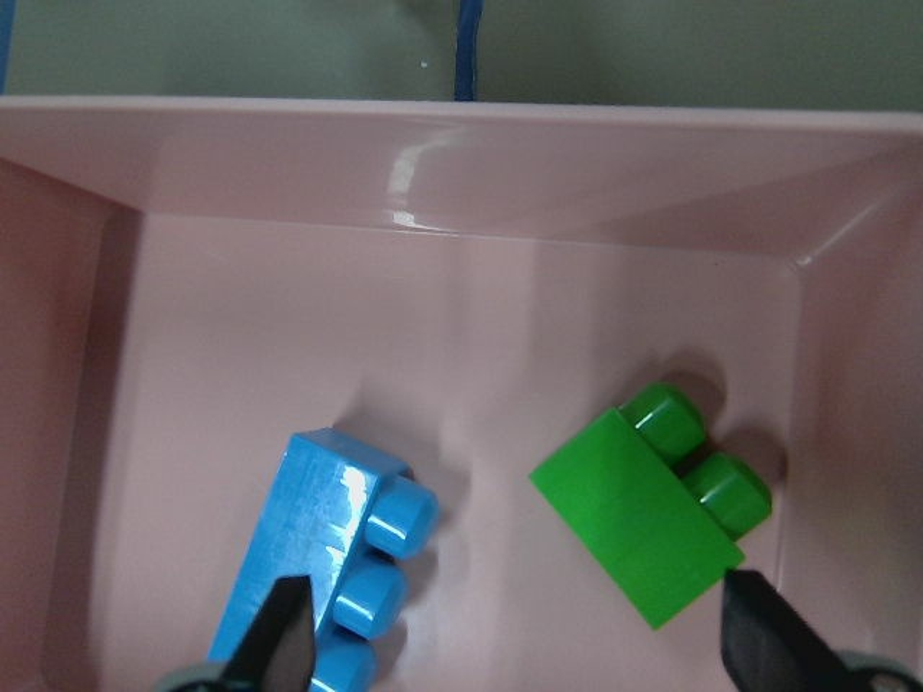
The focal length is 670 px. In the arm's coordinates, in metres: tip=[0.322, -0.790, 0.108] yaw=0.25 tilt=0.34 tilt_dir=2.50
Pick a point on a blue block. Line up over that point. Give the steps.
Blue block: pixel (343, 511)
Going straight down, the gripper lands at: (554, 536)
Error right in the picture ≈ -0.070 m
Error up in the picture ≈ 0.012 m
Picture right, in the arm's axes = (cos(yaw), sin(yaw)) = (cos(0.25), sin(0.25)) = (0.969, 0.247)
Picture up, in the arm's axes = (-sin(yaw), cos(yaw)) = (-0.247, 0.969)
Move = error right · picture right + error up · picture up = -0.070 · (0.969, 0.247) + 0.012 · (-0.247, 0.969) = (-0.071, -0.006) m
Target = tip + move = (0.322, -0.790) + (-0.071, -0.006) = (0.251, -0.796) m
Distance to move = √((-0.071)² + (-0.006)²) = 0.071 m
Already lined up (within 0.02 m)? 0.071 ≥ 0.02, so no
